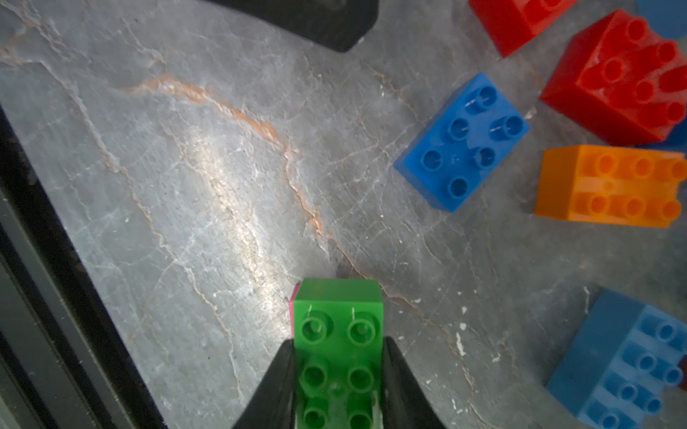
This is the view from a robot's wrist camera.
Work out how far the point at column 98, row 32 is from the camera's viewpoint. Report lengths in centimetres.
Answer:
Roughly 11.3 centimetres from the viewpoint.
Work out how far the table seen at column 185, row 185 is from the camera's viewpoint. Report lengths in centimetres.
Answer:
Roughly 12.2 centimetres from the viewpoint.
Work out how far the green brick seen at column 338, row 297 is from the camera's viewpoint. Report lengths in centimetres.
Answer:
Roughly 8.6 centimetres from the viewpoint.
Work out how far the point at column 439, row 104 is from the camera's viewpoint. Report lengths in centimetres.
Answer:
Roughly 12.0 centimetres from the viewpoint.
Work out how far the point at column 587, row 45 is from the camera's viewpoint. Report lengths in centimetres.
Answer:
Roughly 10.6 centimetres from the viewpoint.
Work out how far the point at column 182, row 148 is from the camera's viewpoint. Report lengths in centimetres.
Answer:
Roughly 12.0 centimetres from the viewpoint.
